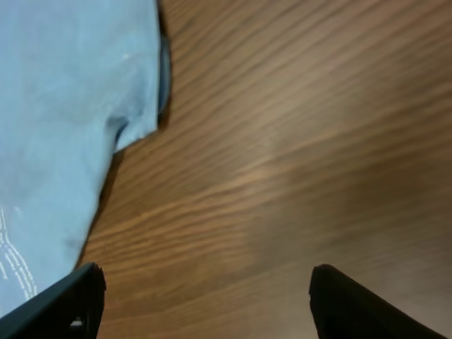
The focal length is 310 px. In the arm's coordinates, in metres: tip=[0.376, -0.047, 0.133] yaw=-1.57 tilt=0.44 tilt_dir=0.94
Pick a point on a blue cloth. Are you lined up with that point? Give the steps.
Blue cloth: pixel (34, 71)
Where the gripper would land: (275, 184)
Offset right in the image ≈ -0.236 m
Offset up in the image ≈ 0.091 m
Image right, in the arm's axes = (cos(yaw), sin(yaw)) = (cos(-1.57), sin(-1.57)) = (0.001, -1.000)
Image up, in the arm's axes = (-sin(yaw), cos(yaw)) = (1.000, 0.001)
Move = offset right * image right + offset up * image up = -0.236 * (0.001, -1.000) + 0.091 * (1.000, 0.001) = (0.091, 0.236) m
Goal = tip + move = (0.376, -0.047) + (0.091, 0.236) = (0.467, 0.189) m
Distance to move = sqrt(0.091^2 + 0.236^2) = 0.253 m
Lined up (within 0.02 m)? 0.253 >= 0.02, so no
